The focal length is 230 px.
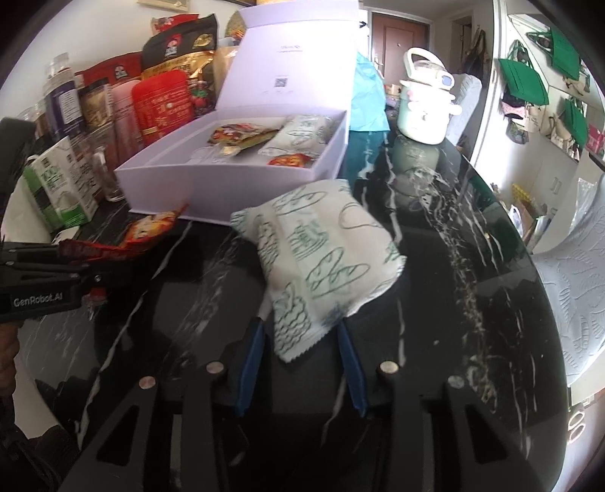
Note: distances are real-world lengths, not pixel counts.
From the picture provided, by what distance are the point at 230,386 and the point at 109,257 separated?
0.431ft

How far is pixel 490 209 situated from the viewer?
0.215 meters

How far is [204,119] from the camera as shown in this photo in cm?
29.5

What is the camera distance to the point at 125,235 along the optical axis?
0.637 feet

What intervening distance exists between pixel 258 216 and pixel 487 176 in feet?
7.556

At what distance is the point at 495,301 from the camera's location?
0.437 feet

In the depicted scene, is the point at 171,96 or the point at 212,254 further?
the point at 171,96

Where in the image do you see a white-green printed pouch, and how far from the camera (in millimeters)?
(321, 260), 110 millimeters

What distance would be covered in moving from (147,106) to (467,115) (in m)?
0.729

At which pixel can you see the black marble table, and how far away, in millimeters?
(453, 302), 136 millimeters

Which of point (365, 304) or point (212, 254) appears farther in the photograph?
point (212, 254)

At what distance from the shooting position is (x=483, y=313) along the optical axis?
12.7cm

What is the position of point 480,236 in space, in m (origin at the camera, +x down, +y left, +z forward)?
(-0.026, -0.182, 0.182)

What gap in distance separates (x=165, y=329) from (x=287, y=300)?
0.088 m

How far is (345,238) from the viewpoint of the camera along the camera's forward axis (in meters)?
0.113

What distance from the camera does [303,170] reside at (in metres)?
0.138

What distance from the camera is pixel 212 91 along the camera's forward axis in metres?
0.327

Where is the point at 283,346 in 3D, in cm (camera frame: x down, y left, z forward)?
(4.4, 0.8, 11.5)

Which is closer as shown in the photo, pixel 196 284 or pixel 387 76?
pixel 196 284
